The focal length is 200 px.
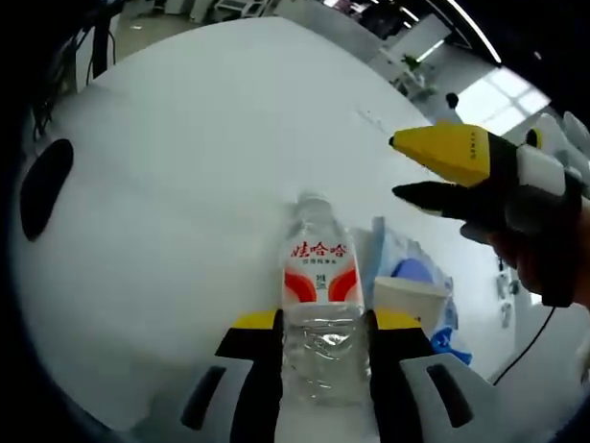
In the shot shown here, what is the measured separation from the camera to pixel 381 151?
34.1 centimetres

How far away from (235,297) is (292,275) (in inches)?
2.25

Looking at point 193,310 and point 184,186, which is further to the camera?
point 184,186

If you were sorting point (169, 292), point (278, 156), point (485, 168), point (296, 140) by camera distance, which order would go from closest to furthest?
1. point (485, 168)
2. point (169, 292)
3. point (278, 156)
4. point (296, 140)

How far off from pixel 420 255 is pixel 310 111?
274 mm

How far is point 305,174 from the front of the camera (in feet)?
0.74

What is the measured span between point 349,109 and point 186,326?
0.43 meters

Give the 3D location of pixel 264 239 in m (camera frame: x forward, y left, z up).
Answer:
(0.174, 0.026, -0.016)

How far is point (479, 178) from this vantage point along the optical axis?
0.190 feet

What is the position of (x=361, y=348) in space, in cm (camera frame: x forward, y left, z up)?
(9.5, -3.6, -7.2)

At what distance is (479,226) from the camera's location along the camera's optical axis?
99mm

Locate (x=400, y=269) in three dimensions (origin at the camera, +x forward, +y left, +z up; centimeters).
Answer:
(21.7, -12.6, -5.8)

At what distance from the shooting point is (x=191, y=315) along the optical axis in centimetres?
12.3

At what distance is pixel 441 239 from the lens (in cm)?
33.4

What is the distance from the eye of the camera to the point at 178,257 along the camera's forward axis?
0.14m

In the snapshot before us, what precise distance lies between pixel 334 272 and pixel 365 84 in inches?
24.82

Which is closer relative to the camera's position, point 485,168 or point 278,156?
point 485,168

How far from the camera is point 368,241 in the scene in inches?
9.05

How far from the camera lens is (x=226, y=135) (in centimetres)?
19.8

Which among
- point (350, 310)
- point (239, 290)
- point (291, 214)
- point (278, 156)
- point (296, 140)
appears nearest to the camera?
point (350, 310)

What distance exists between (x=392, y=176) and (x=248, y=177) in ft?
0.84

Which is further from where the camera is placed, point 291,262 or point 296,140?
point 296,140

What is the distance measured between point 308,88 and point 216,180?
26.7 cm
